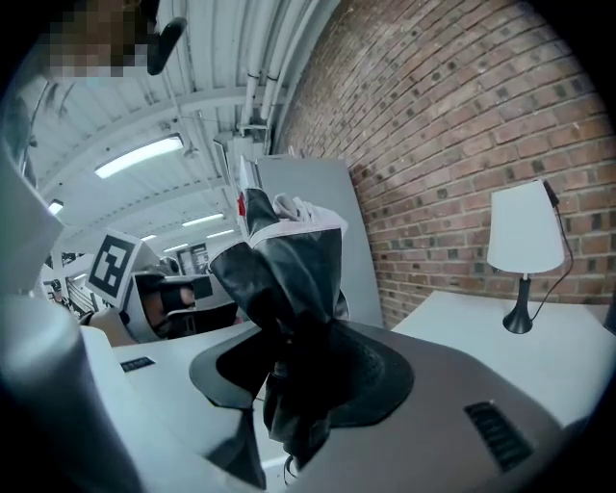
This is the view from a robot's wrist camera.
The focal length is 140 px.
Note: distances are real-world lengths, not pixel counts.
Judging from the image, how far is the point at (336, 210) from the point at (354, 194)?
6.4 in
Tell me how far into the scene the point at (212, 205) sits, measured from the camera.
135.4 in
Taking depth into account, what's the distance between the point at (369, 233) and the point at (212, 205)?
158.8 in
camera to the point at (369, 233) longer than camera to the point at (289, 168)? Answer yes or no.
yes
